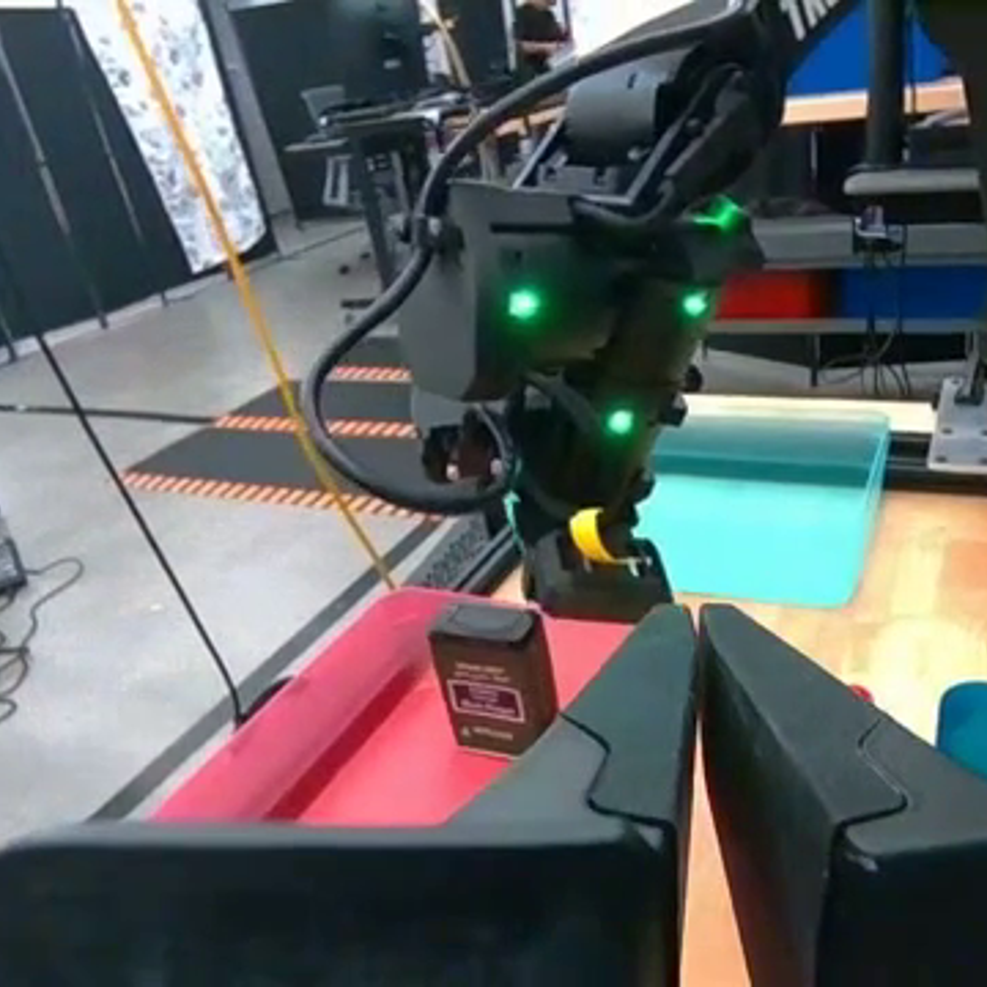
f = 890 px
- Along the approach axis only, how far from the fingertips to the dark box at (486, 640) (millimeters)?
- Close to 311 millimeters.
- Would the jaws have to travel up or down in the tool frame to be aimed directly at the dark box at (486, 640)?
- Move down.
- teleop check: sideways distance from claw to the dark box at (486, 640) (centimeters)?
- Maybe 7.4 centimeters to the left.
